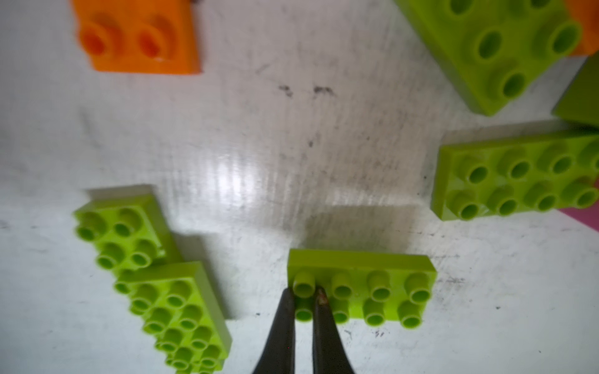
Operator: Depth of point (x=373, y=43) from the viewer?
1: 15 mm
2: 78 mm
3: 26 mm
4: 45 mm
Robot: 2
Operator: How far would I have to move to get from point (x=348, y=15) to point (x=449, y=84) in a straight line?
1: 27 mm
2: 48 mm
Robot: 2
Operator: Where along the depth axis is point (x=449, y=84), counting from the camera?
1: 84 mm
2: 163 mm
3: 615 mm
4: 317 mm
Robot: 1
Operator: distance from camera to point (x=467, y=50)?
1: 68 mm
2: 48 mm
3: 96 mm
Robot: 1
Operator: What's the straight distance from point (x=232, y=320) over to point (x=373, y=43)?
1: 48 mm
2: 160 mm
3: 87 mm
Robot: 2
